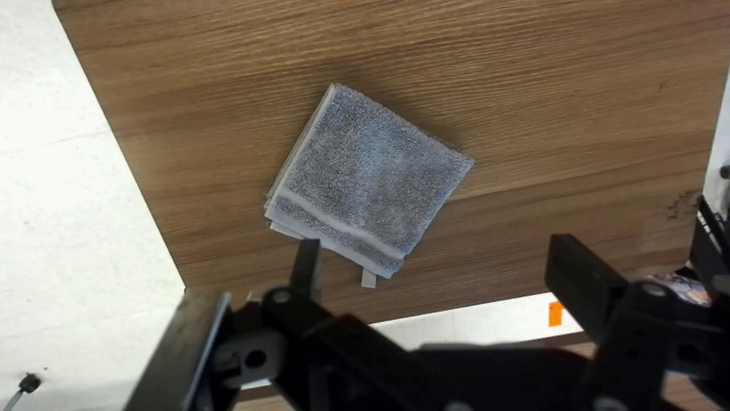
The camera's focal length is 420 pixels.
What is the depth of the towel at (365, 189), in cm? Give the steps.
Real span ≈ 16.0 cm
Opposite edges: (294, 147), (427, 226)
Apparent span = √((427 - 294)² + (226 - 147)²) = 155 px
Depth = focal length × real span / apparent span = 420 × 16.0 / 155 = 43.4 cm
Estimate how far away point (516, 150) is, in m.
0.442
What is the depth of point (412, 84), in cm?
41.0
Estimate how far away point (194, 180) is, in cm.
45.1
